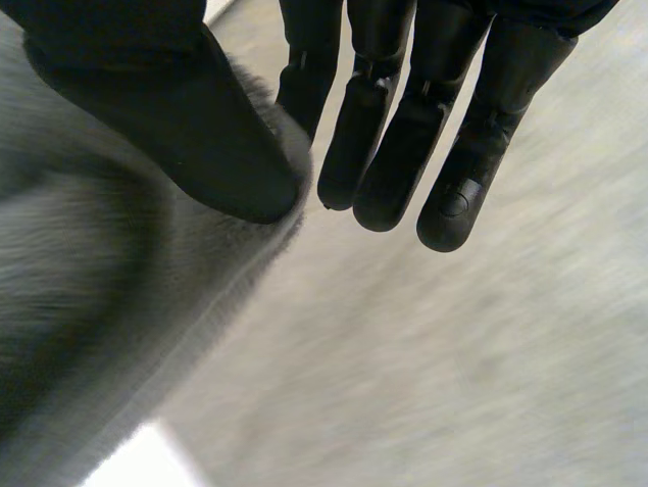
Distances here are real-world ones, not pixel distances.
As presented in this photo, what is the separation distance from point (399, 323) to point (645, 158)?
1.346ft

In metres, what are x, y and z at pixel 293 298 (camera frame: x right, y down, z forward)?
(-0.046, 0.083, 0.612)

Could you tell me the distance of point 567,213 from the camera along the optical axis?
55.9cm

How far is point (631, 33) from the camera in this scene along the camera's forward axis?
606mm

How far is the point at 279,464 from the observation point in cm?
55.4

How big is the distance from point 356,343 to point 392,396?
85 mm

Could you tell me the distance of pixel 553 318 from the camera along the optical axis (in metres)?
0.53

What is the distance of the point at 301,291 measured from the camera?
2.009ft

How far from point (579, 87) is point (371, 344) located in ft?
1.62

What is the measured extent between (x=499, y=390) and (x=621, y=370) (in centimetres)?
14.8

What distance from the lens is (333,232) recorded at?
0.63m

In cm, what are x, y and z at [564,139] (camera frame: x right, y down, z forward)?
(35.3, -15.3, 58.6)

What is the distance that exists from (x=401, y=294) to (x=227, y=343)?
0.27 metres

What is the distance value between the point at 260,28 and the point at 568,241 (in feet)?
2.14

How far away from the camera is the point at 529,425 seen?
1.654ft

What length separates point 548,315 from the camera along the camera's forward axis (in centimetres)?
53.2

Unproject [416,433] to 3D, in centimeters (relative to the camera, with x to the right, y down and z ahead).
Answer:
(12.2, 24.9, 52.8)

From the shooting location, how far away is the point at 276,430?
56.6 centimetres
